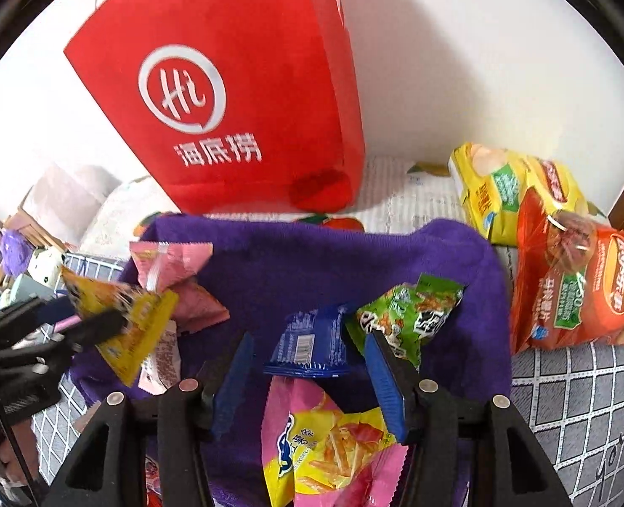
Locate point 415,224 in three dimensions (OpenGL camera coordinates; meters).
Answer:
(0.098, 0.029, -0.232)

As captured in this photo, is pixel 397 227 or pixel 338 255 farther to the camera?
pixel 397 227

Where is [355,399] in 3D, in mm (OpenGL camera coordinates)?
(30, -98, -154)

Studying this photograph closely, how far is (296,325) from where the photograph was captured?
0.563 ft

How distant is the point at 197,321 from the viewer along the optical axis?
0.654ft

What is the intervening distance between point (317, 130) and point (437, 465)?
190 mm

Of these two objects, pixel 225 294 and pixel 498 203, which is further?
pixel 225 294

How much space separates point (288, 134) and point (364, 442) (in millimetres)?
200

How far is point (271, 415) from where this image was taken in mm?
139

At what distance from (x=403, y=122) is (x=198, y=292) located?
277 millimetres

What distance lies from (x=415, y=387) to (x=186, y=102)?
225mm

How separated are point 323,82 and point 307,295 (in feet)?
0.513

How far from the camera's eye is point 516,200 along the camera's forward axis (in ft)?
0.542

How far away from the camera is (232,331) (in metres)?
0.199

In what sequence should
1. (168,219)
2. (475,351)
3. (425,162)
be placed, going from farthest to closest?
(425,162) > (168,219) > (475,351)

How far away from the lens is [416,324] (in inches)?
5.17

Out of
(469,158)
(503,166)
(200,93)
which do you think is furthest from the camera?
(469,158)

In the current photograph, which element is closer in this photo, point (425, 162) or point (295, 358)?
point (295, 358)

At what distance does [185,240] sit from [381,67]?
0.271 metres

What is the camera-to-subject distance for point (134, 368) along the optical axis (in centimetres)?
12.4

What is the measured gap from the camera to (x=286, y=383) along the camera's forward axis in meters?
0.149

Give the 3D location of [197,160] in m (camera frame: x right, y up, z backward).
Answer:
(-0.108, 0.090, -0.218)

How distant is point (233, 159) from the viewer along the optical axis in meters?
0.208
